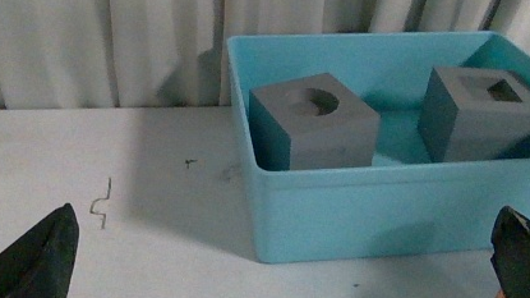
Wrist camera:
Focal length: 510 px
Input: Would moving the gripper 53 cm in its pointing direction leave it still before the square-recess cube near x=479, y=113? True or false?
Output: false
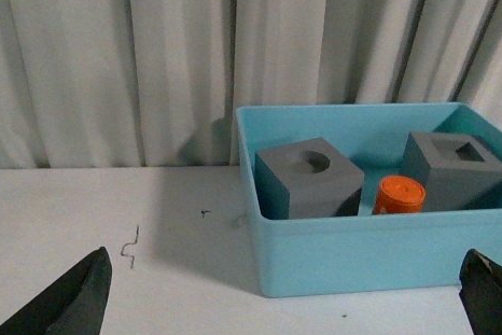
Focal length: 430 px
Input: Would moving the gripper 20 cm in its pointing direction leave it still before the square-recess cube near x=457, y=168? True or false?
Output: true
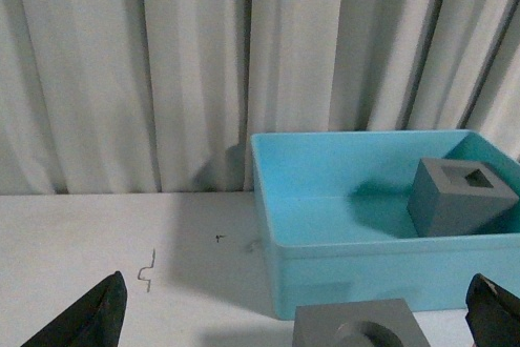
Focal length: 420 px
Input: Would moving the gripper 47 cm in its pointing direction leave it still before the square-recess cube near x=458, y=195? True or false?
Output: false
